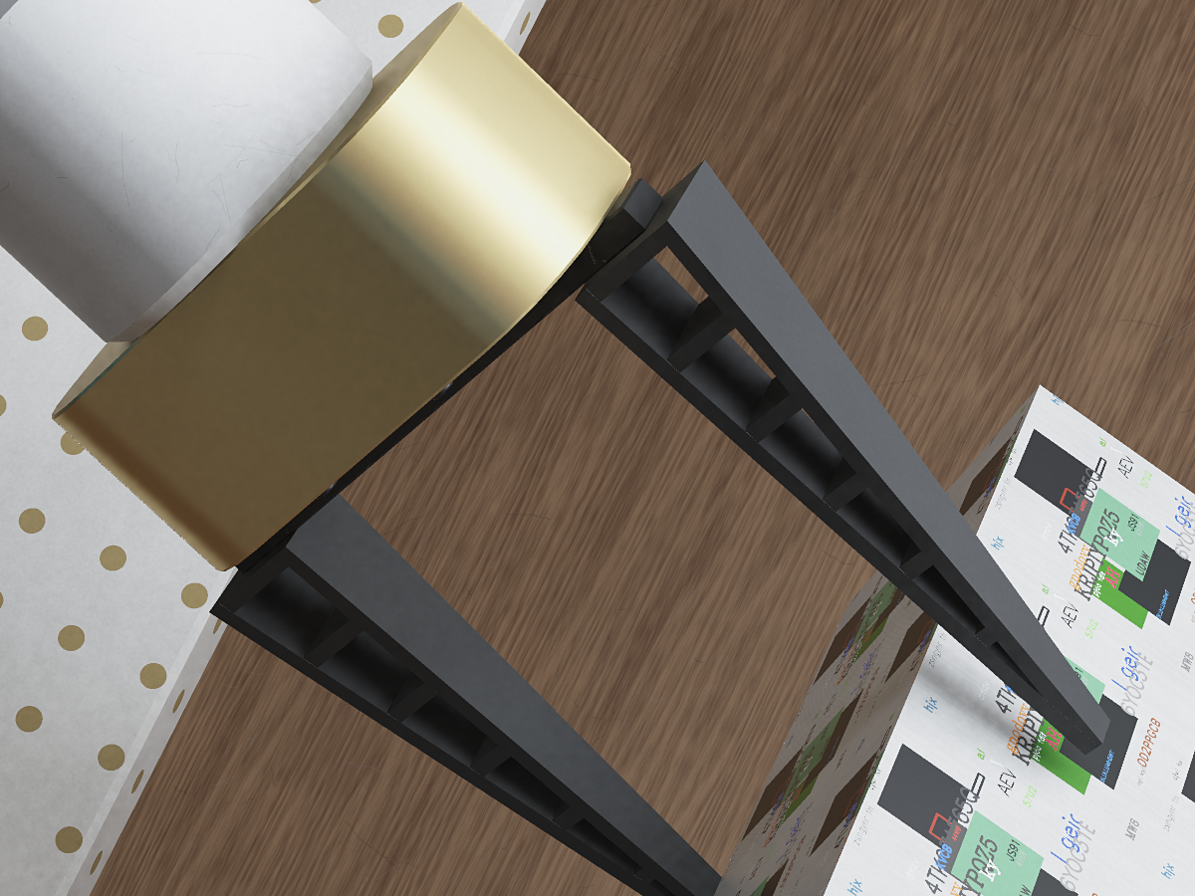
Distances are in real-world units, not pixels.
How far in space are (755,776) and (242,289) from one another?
1154 millimetres

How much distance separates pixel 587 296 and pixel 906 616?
116 mm

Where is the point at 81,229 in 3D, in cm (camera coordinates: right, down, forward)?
(-8.7, -3.7, 64.8)

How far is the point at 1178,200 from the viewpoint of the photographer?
6.138ft

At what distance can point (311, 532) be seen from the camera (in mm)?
709

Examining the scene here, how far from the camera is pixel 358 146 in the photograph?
63.2cm

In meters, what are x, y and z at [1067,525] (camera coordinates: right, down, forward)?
(0.090, 0.015, 0.736)

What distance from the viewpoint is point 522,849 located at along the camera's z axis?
1.77 m

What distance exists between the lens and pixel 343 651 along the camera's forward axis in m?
0.72

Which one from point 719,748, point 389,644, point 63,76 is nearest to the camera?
point 63,76

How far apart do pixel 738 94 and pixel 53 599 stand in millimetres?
1062

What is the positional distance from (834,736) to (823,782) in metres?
0.02

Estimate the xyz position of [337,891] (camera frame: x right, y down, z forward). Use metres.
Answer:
(-0.120, 0.204, 1.764)

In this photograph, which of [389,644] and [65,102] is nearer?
[65,102]

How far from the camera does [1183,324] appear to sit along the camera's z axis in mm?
1852

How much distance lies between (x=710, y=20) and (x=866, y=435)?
125.3 cm

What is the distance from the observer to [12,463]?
0.87 m

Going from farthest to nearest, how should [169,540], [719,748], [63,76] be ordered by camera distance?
[719,748], [169,540], [63,76]

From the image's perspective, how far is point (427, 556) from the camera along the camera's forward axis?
181.1 centimetres

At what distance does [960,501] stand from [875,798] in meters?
0.12

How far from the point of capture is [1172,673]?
2.369ft

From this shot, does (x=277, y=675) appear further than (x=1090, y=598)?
Yes
